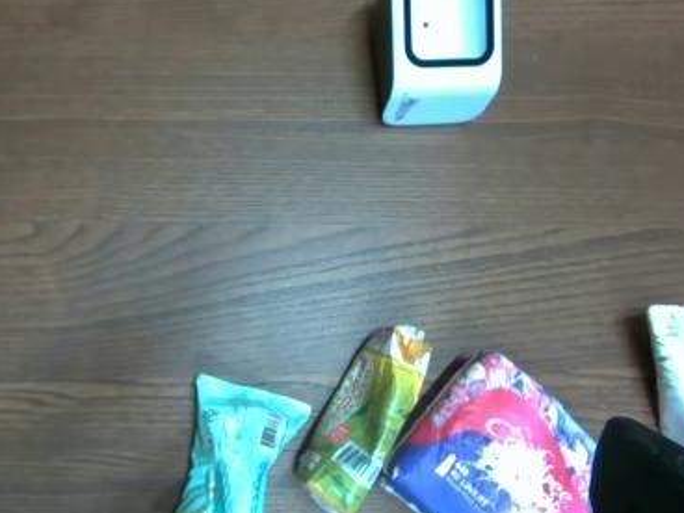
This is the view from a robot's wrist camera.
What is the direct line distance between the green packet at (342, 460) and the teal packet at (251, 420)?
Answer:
approx 2.7 in
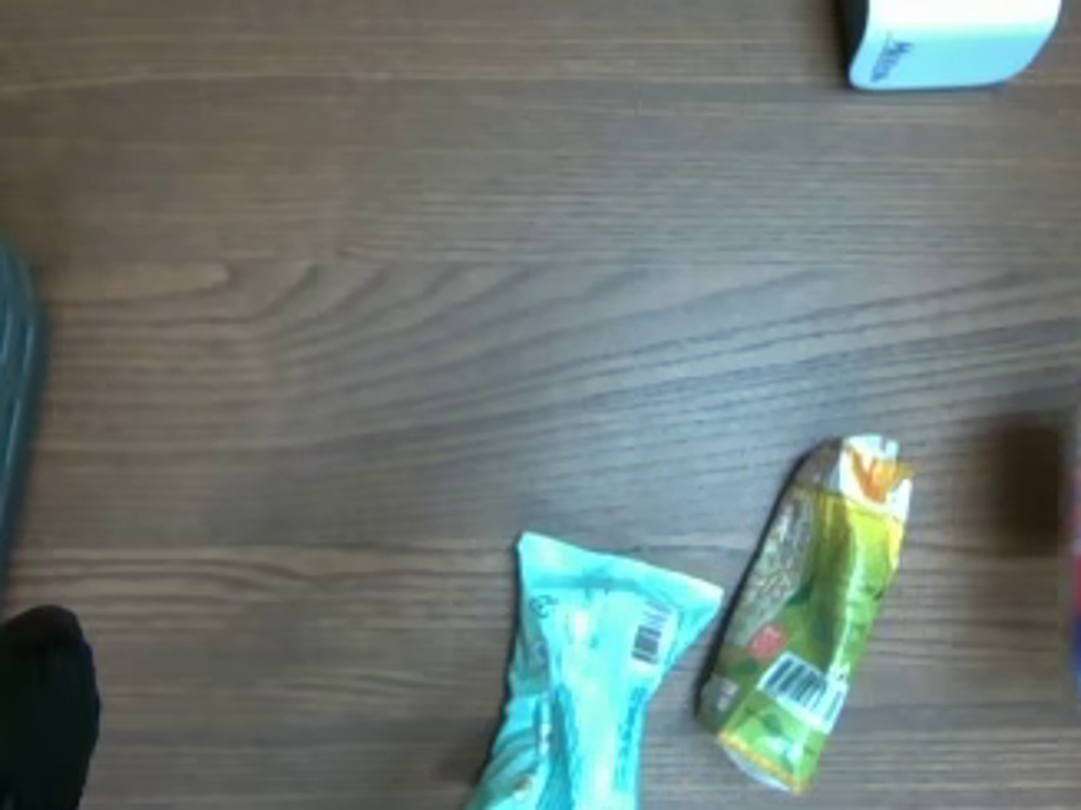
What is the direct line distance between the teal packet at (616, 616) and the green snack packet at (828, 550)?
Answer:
approx 3.5 in
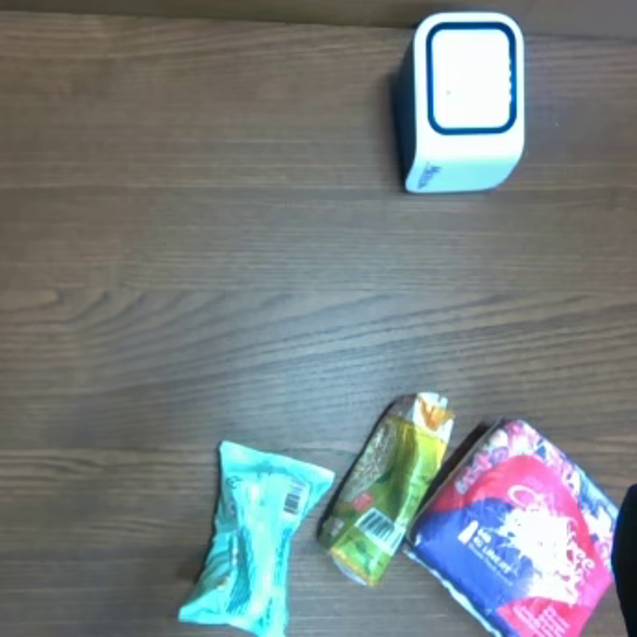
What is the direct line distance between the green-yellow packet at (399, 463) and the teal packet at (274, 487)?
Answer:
approx 3.5 in
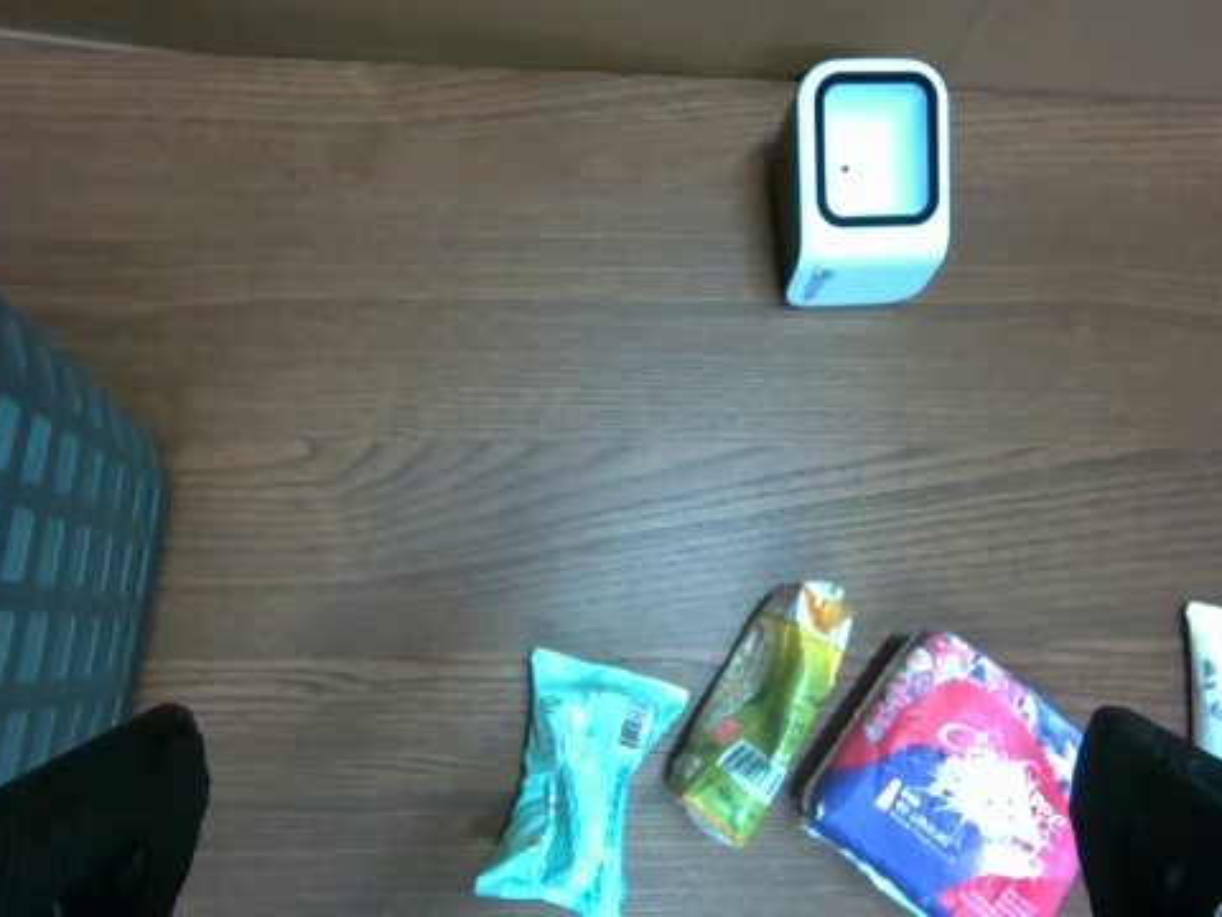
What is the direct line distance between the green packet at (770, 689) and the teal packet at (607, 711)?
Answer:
approx 3.4 in
